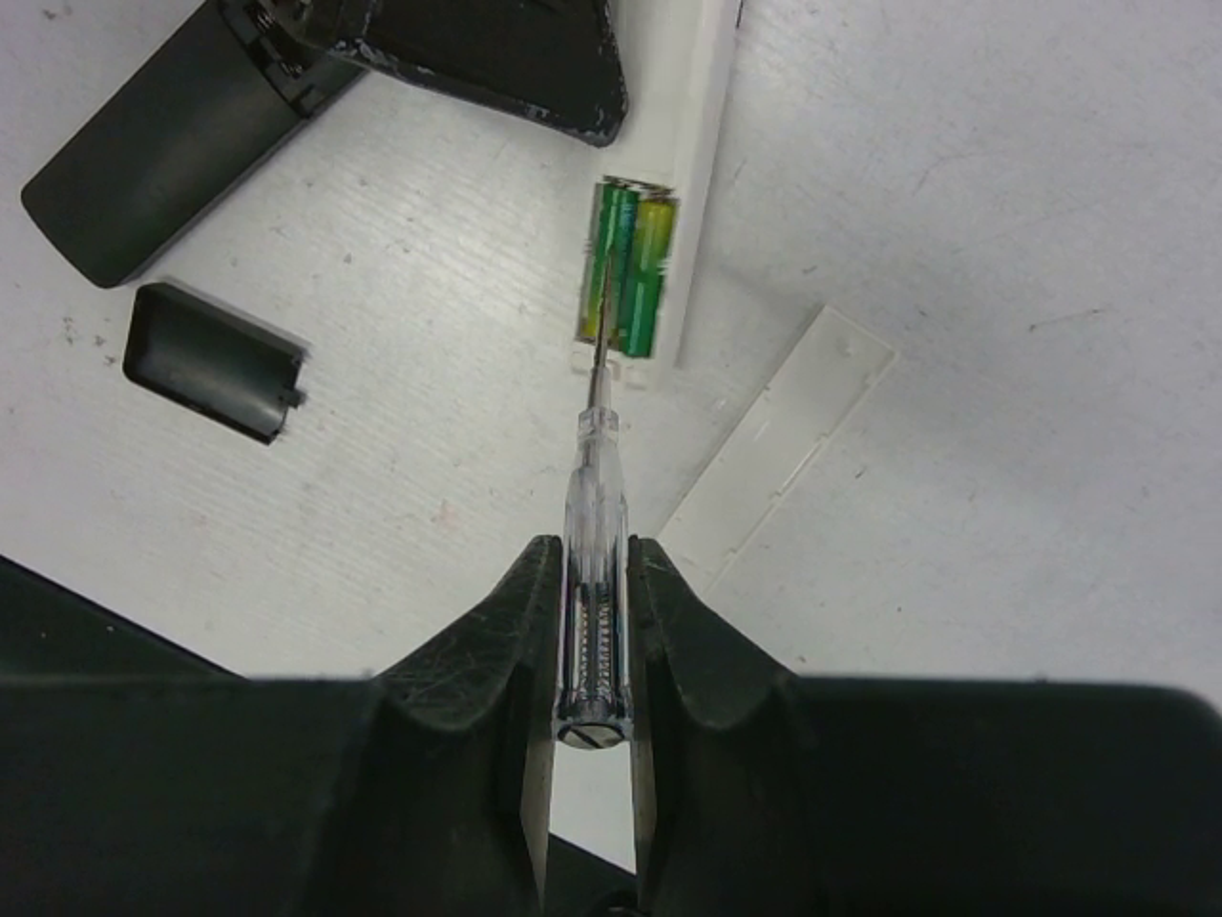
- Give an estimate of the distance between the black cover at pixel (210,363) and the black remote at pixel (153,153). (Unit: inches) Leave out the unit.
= 2.7
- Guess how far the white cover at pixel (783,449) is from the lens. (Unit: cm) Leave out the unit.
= 25.2
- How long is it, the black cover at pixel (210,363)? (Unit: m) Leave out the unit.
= 0.061
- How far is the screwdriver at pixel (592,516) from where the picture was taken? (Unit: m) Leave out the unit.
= 0.141
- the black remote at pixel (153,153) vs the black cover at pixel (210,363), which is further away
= black cover
